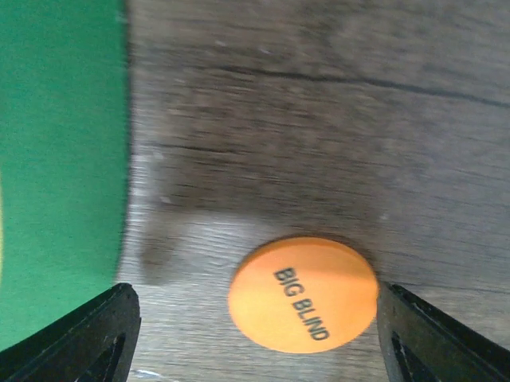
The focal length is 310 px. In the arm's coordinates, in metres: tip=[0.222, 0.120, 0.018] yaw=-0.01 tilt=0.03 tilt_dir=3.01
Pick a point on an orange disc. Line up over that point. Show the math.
Orange disc: pixel (304, 294)
Going straight down, the gripper lands at: (259, 291)
Gap right in the image: about 0.015 m
Gap up in the image: about 0.000 m
Image right, in the arm's axes = (cos(yaw), sin(yaw)) = (cos(-0.01), sin(-0.01)) = (1.000, -0.010)
Image up, in the arm's axes = (-sin(yaw), cos(yaw)) = (0.010, 1.000)
Move = gap right * image right + gap up * image up = 0.015 * (1.000, -0.010) + 0.000 * (0.010, 1.000) = (0.015, 0.000) m
New position = tip + move = (0.222, 0.120) + (0.015, 0.000) = (0.237, 0.120) m
Length of the move = sqrt(0.015^2 + 0.000^2) = 0.015 m
Lined up before moving (within 0.02 m)? 0.015 < 0.02, so yes
